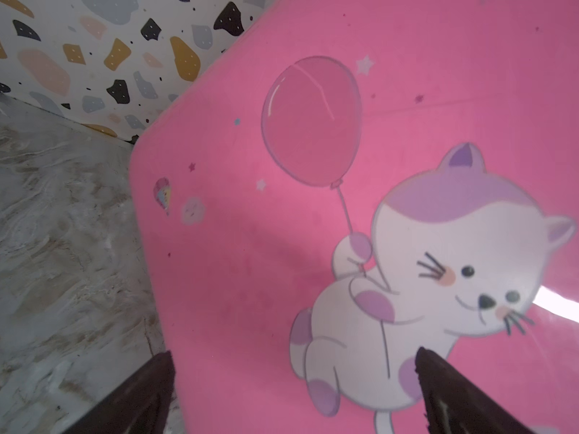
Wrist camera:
Q: The point at (217,122) and the point at (137,79): which one is nearer to the camera?
A: The point at (217,122)
Q: Judging by depth only, is the point at (78,191) nearer to the viewer than the point at (253,99)?
A: No
Q: Between the point at (573,287) and the point at (12,72), which is nearer the lens?
A: The point at (573,287)
Q: depth from camera for the point at (322,262)
A: 6.4 inches
Q: I'd like to know the distance between the point at (217,122) and the point at (573,287).
A: 8.9 inches
Q: how far apart the point at (78,191) and the point at (12,72)
A: 6.8 inches
